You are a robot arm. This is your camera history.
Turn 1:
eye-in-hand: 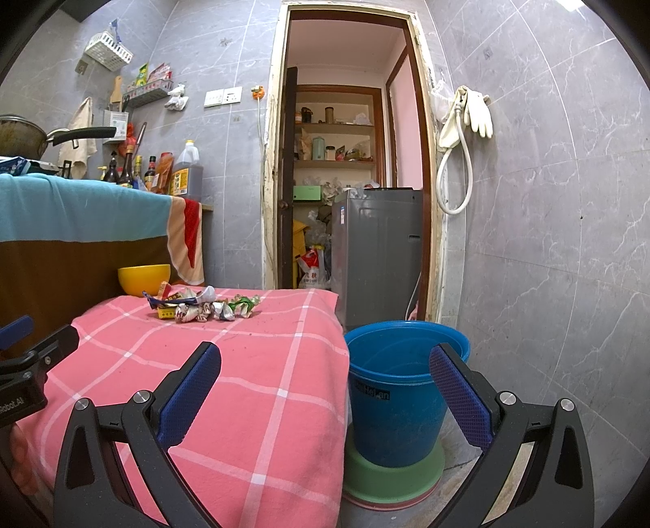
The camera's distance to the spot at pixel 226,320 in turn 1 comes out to 0.38m.
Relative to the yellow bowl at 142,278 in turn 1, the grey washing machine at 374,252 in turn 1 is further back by 0.92m.
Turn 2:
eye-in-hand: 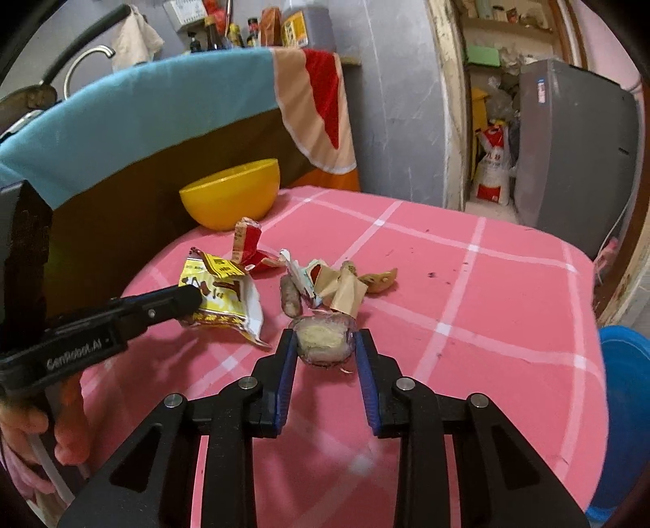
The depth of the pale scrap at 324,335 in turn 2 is 0.12m.
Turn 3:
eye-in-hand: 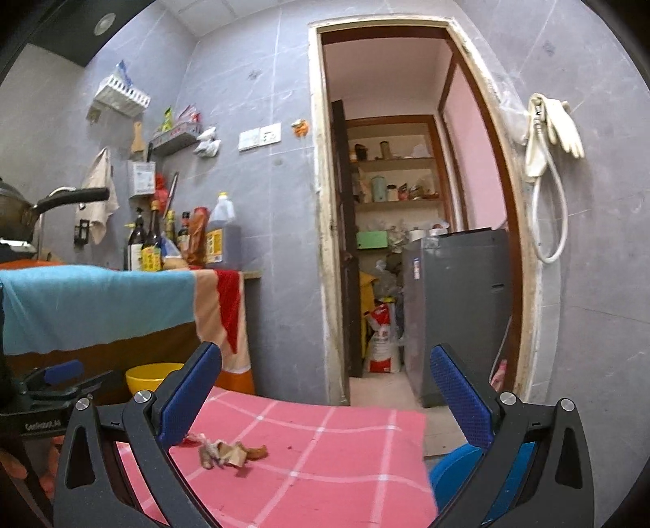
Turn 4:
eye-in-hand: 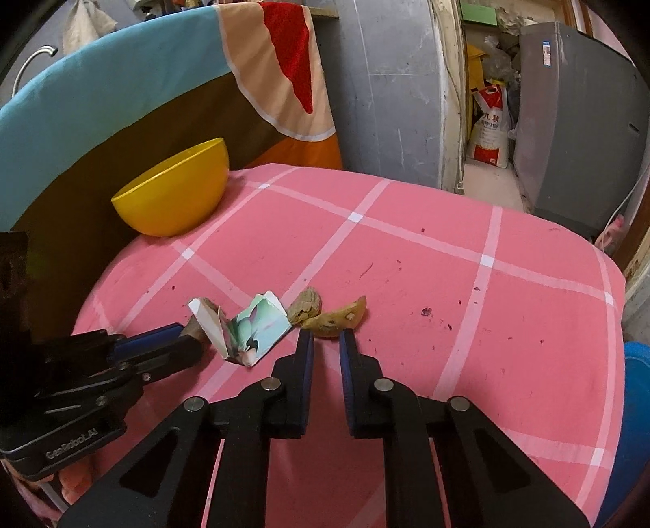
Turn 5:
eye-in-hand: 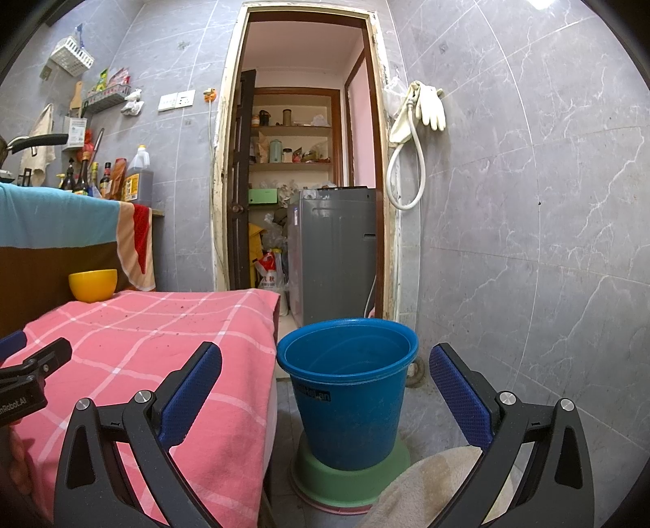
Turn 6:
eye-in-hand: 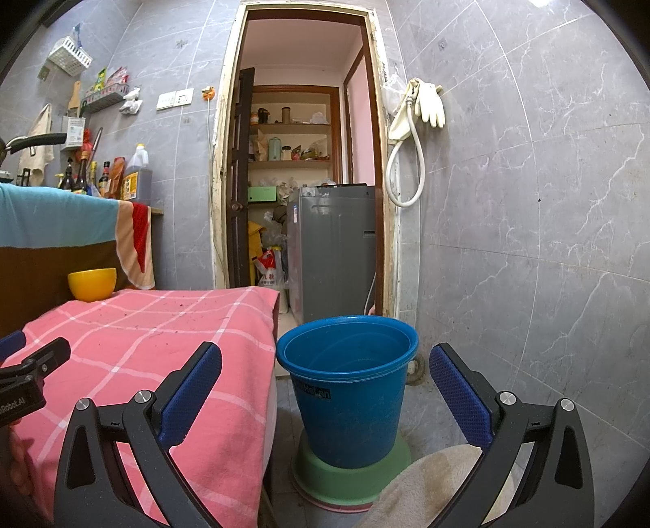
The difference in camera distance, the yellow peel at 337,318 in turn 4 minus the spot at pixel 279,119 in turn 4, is -0.22m.
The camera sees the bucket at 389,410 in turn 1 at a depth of 0.37m.
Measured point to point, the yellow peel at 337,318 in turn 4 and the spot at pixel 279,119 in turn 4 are 0.36m apart.
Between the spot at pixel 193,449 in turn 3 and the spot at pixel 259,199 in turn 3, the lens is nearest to the spot at pixel 193,449 in turn 3.
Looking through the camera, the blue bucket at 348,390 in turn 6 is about 0.34m away.
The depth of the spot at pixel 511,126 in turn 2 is 0.94m.
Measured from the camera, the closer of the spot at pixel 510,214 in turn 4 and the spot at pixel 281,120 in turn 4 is the spot at pixel 510,214 in turn 4.
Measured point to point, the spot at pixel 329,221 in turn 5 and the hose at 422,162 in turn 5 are 0.62m apart.
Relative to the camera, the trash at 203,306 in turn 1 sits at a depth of 0.37m.
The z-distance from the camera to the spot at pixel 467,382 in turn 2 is 0.11m.
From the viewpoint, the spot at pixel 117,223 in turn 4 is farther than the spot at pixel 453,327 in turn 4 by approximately 0.10m.
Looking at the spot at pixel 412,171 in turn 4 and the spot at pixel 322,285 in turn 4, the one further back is the spot at pixel 412,171 in turn 4.
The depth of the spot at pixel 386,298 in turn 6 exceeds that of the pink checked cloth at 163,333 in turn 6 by 0.81m.
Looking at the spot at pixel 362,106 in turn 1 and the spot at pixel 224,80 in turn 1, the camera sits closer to the spot at pixel 224,80 in turn 1.
